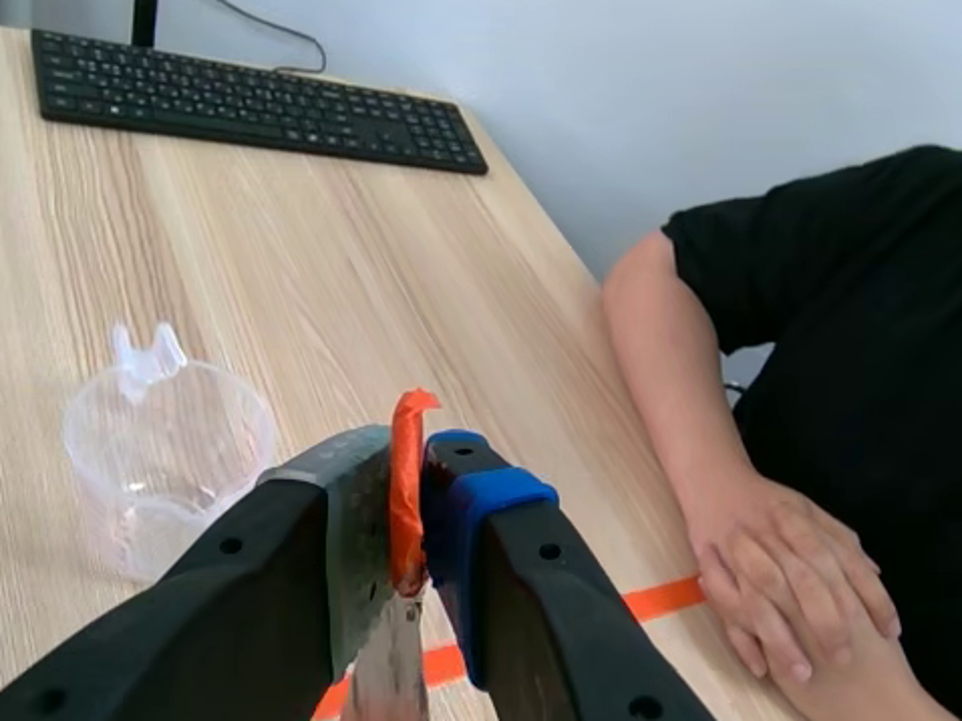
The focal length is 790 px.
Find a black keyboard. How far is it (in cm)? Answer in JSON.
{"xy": [95, 83], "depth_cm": 65.5}
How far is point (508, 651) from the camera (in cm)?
9.2
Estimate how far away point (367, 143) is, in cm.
76.3
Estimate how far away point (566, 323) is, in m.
0.708
